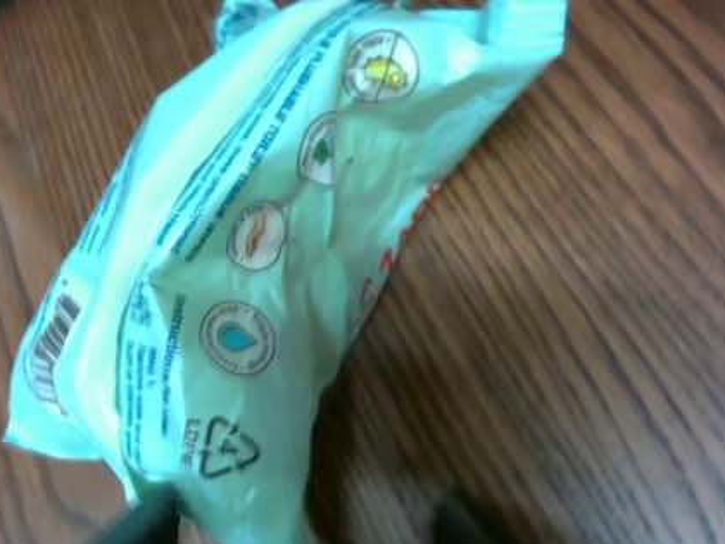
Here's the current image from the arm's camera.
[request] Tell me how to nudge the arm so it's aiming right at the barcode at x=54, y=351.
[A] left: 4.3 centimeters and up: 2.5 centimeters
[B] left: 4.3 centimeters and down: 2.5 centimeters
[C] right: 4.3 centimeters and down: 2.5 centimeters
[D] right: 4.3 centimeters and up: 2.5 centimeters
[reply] [A]
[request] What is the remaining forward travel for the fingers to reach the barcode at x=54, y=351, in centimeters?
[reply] 1.2 centimeters.
